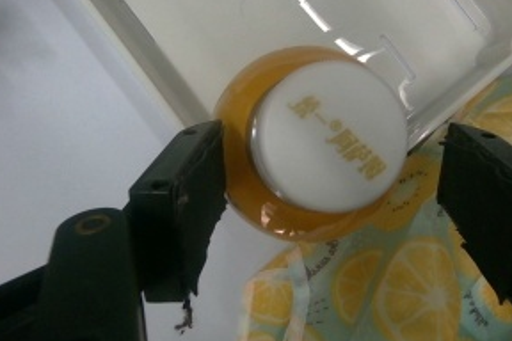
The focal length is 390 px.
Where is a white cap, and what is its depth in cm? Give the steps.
Position in the image: (329, 134)
Endpoints: (253, 136), (406, 136)
Size in the image = 406 − 253 = 153 px
Physical size ≈ 4.1 cm
Distance from the camera = focal length × physical size ÷ size in the image = 390 × 4.1 ÷ 153 = 10.5 cm
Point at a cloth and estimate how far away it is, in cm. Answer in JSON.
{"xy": [384, 286], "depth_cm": 15.8}
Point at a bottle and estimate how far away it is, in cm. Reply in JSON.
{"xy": [310, 111], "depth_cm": 9.7}
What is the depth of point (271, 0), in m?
0.247
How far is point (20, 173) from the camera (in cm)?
22.9
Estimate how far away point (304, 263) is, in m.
0.178
